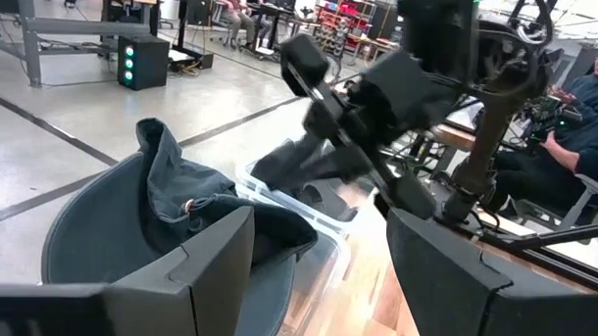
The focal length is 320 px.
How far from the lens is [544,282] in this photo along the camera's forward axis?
0.202 feet

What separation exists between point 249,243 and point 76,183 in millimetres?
2158

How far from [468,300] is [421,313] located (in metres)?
0.022

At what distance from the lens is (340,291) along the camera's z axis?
51.4 cm

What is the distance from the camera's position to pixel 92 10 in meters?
3.228

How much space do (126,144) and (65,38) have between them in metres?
1.799

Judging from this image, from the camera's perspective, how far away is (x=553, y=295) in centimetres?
5.0

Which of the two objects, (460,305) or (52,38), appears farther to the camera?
(52,38)

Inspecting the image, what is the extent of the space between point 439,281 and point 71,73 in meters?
3.978

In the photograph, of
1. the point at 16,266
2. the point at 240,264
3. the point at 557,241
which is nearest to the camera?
the point at 240,264

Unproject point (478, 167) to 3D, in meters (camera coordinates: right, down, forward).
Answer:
(0.371, -0.002, 0.652)

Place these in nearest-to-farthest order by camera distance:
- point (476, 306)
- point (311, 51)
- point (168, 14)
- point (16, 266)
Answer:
point (476, 306)
point (311, 51)
point (16, 266)
point (168, 14)

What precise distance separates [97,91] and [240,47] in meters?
2.897

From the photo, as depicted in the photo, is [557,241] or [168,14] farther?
[168,14]

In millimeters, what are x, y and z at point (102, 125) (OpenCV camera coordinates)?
(-1554, -334, 2489)

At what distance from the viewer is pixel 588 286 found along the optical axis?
2.353 feet

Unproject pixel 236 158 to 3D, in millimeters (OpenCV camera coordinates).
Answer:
(-516, -81, 2639)

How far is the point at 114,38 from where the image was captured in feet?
10.984

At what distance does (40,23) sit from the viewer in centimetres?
268.0

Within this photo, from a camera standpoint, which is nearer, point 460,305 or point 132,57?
point 460,305

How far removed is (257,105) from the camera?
3960mm

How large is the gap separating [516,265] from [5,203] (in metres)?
2.134

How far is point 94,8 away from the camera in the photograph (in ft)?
10.655
